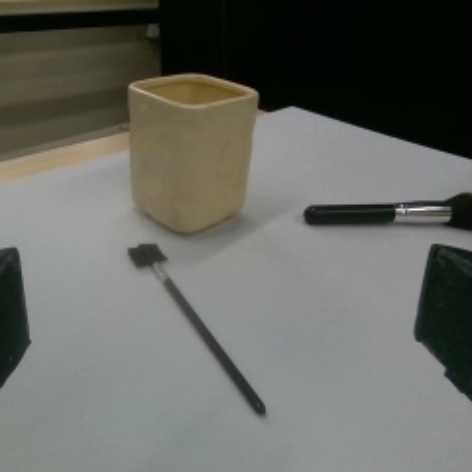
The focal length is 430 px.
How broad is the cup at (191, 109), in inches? 3.8 inches.
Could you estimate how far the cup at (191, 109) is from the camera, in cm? 29.1 centimeters.
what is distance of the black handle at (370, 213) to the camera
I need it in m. 0.372 meters.
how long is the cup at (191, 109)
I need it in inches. 5.4 inches.
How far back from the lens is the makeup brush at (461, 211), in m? 0.369 meters.
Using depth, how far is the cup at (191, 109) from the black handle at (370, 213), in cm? 19.0 centimeters.
